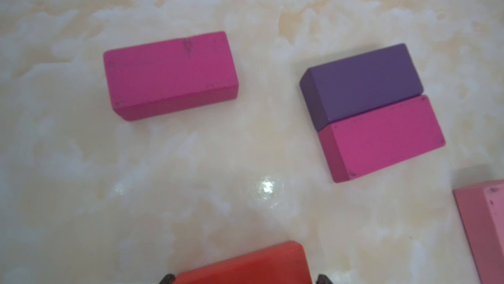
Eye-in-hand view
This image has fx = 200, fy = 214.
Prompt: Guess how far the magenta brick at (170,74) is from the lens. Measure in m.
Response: 0.097 m

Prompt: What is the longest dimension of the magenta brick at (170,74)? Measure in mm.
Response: 59 mm

